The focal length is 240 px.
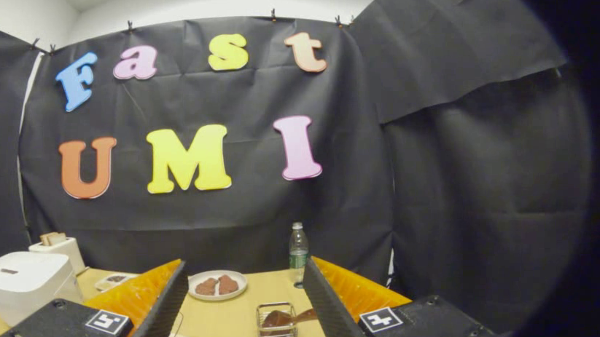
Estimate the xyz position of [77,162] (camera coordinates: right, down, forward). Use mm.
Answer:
(-921, -32, 649)

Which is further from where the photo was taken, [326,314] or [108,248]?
[108,248]

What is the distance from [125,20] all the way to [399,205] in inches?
75.20

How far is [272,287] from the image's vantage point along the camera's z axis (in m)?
0.673

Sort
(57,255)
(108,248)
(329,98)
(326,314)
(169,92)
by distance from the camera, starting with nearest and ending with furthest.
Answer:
1. (326,314)
2. (57,255)
3. (108,248)
4. (169,92)
5. (329,98)

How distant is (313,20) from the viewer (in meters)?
1.170

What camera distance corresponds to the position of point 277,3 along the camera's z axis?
118.1cm

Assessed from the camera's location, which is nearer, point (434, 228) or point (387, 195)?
point (434, 228)

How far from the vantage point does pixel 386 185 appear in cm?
107.7

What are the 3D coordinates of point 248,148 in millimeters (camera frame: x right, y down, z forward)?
(-212, -94, 963)

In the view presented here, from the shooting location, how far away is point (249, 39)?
104.5 cm

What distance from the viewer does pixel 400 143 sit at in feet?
3.302

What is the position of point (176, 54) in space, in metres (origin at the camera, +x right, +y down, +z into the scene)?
(-0.572, -0.659, 0.906)

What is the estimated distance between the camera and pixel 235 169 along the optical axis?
3.075 feet

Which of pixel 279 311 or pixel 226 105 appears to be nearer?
pixel 279 311

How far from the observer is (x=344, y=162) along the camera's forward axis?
3.444 feet

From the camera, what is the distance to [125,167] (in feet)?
2.535

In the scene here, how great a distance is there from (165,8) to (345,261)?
1931 mm

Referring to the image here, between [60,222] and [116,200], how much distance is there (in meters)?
0.312

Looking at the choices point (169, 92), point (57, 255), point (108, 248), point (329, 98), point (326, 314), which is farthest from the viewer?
point (329, 98)

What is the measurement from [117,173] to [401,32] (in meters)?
1.488

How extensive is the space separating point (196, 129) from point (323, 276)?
37.29 inches

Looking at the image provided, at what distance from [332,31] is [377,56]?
0.358 metres
